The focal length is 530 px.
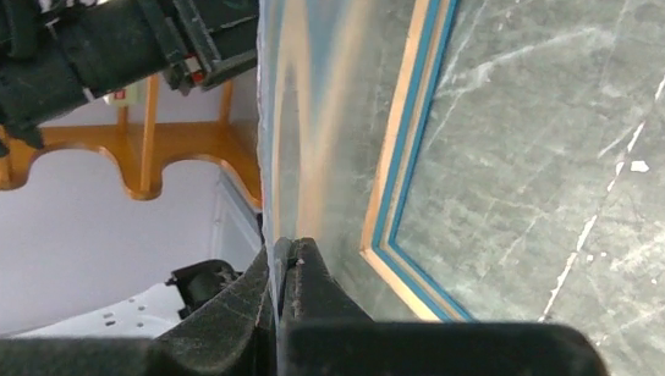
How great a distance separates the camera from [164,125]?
2.239 feet

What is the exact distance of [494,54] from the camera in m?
0.355

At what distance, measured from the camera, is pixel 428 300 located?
42.0cm

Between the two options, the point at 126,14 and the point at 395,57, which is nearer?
the point at 126,14

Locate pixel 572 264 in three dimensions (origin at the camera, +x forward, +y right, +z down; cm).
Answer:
(32.2, 14.3, 4.6)

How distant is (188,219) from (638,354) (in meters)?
0.661

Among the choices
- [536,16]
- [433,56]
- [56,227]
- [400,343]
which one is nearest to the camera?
[400,343]

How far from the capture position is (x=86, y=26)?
33.4 cm

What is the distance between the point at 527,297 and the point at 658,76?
15.6 cm

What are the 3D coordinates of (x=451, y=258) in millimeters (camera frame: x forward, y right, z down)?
(408, 90, 53)

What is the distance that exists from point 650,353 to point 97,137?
580 mm

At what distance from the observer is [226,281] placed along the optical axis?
53.2 centimetres

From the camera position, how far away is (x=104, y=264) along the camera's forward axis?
78.8 cm

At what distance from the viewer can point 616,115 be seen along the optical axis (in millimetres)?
290

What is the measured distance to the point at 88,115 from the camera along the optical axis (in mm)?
624

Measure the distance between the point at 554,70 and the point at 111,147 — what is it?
493mm

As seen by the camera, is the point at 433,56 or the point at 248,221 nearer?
the point at 433,56

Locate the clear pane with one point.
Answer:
(324, 71)
